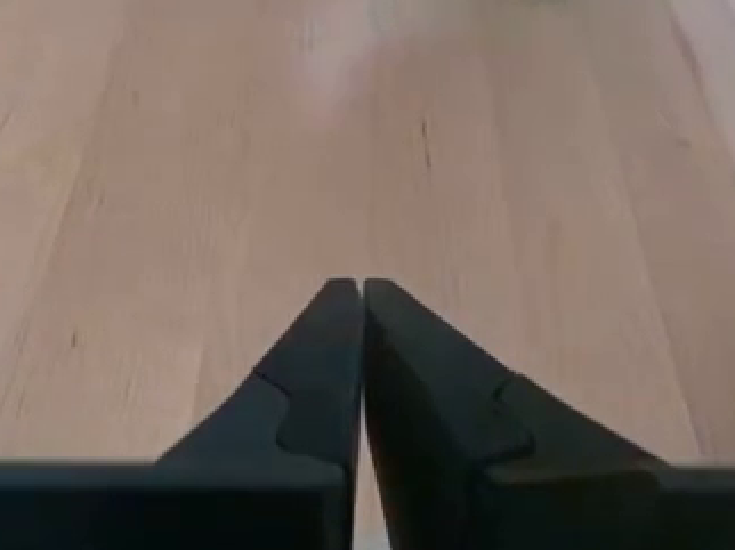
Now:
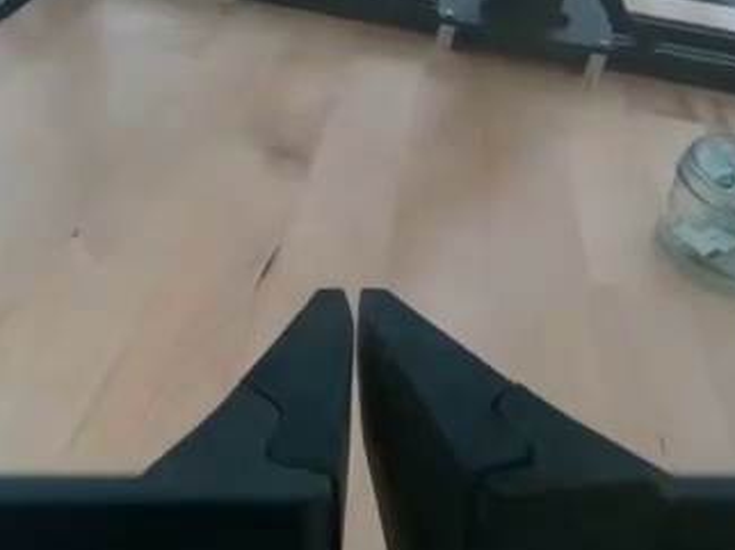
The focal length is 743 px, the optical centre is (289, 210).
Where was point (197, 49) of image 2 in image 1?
out of view
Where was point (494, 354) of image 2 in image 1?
[259, 52]
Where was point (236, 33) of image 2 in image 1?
out of view
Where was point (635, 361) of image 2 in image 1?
[411, 53]
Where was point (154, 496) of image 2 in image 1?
on the gripper
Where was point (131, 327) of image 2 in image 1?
out of view
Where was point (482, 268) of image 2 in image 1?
out of view
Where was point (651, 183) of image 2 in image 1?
out of view
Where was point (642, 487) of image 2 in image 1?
on the gripper
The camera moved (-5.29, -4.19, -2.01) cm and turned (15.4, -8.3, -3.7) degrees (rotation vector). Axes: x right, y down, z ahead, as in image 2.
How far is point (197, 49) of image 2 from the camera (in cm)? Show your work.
In image 1: out of view, so can't triangulate
Estimated depth ≈ 49.6 cm
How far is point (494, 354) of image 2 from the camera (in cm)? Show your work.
In image 1: (259, 52)
Lens distortion: small
Without the rotation = (259, 52) rotated by (-15.4, 8.3, 3.7) degrees = (371, 256)
Disparity in x = 371 - 494 = -123 px
Pixels from centre = 371 - 289 = 82 px
Depth = (focal length × move right - pixels from centre × move ahead) / disparity = (743 × (-5.29) - 82 × (-2.01)) / (-123) = (-3930.47 - (-164.82)) / (-123) = -3765.65 / (-123) = 30.6 cm
